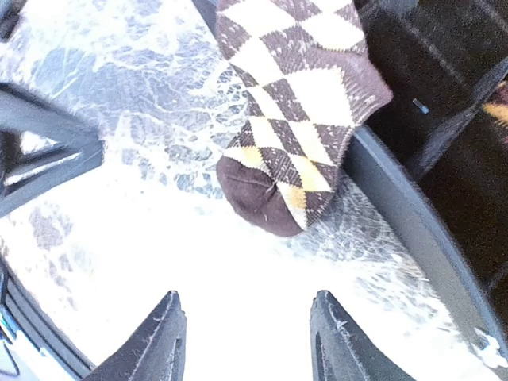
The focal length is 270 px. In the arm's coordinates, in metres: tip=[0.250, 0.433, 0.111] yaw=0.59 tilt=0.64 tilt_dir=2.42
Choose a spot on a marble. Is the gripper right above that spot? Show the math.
Marble: pixel (144, 226)
Where the gripper would land: (273, 283)
Gap right in the image ≈ -0.104 m
Gap up in the image ≈ 0.041 m
Image right, in the arm's axes = (cos(yaw), sin(yaw)) = (cos(0.59), sin(0.59)) = (0.831, 0.556)
Image up, in the arm's axes = (-sin(yaw), cos(yaw)) = (-0.556, 0.831)
Move = gap right * image right + gap up * image up = -0.104 * (0.831, 0.556) + 0.041 * (-0.556, 0.831) = (-0.109, -0.024) m
Target = tip + move = (0.250, 0.433) + (-0.109, -0.024) = (0.141, 0.409) m
Distance to move = sqrt((-0.109)^2 + (-0.024)^2) = 0.112 m
Lined up (within 0.02 m)? 0.112 >= 0.02, so no
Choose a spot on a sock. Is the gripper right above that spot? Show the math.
Sock: pixel (297, 51)
Where the gripper would land: (273, 283)
Gap right in the image ≈ 0.024 m
Gap up in the image ≈ 0.113 m
Image right, in the arm's axes = (cos(yaw), sin(yaw)) = (cos(0.59), sin(0.59)) = (0.831, 0.556)
Image up, in the arm's axes = (-sin(yaw), cos(yaw)) = (-0.556, 0.831)
Move = gap right * image right + gap up * image up = 0.024 * (0.831, 0.556) + 0.113 * (-0.556, 0.831) = (-0.043, 0.107) m
Target = tip + move = (0.250, 0.433) + (-0.043, 0.107) = (0.207, 0.540) m
Distance to move = sqrt((-0.043)^2 + 0.107^2) = 0.115 m
Lined up (within 0.02 m)? 0.115 >= 0.02, so no
